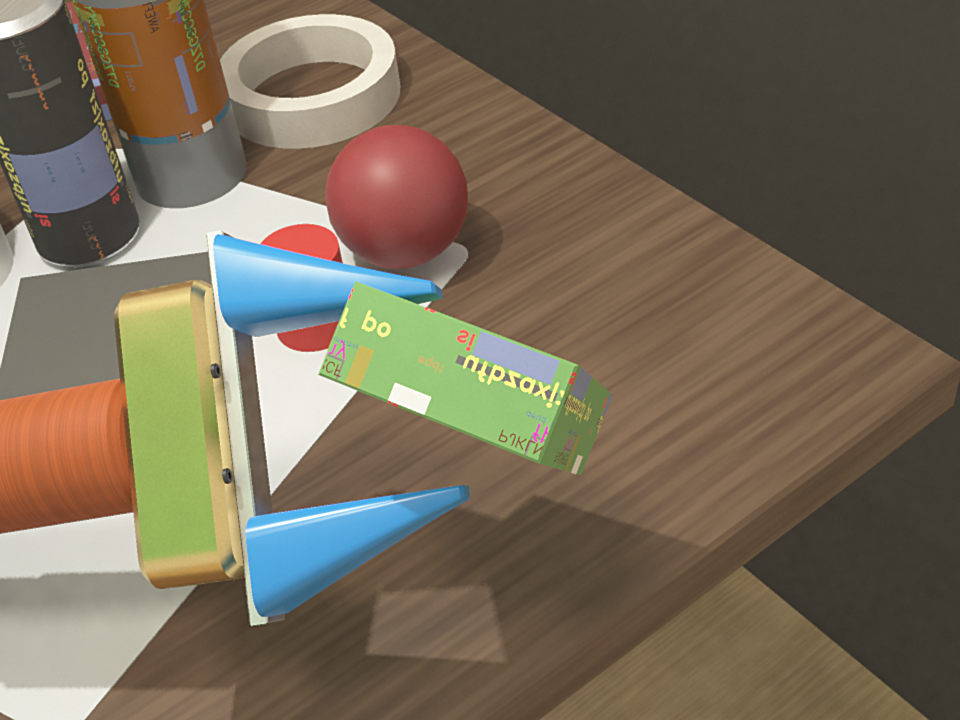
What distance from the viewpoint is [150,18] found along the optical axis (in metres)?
0.604

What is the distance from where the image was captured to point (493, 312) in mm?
599

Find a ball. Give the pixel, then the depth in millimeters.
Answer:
(396, 196), 578 millimeters

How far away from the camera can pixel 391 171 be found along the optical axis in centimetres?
57.9

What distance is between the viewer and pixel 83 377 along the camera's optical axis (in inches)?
23.02

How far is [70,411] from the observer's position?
42.2 cm

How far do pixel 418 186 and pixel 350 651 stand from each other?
0.212 m

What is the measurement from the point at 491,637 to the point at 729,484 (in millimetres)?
115

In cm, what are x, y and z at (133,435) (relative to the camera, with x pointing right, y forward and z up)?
(-11.1, 41.7, -2.4)

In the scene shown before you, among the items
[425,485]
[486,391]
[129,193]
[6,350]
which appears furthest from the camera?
[129,193]

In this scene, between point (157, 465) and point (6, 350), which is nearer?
point (157, 465)

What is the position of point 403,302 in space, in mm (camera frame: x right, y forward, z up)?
(-22, 378, 17)

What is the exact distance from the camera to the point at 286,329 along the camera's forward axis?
439 millimetres

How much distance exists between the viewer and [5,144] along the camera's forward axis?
0.597 meters

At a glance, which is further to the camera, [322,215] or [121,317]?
[322,215]

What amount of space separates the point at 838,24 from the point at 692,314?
304 millimetres

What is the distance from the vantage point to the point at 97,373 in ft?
1.922

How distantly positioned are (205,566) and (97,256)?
0.281 m
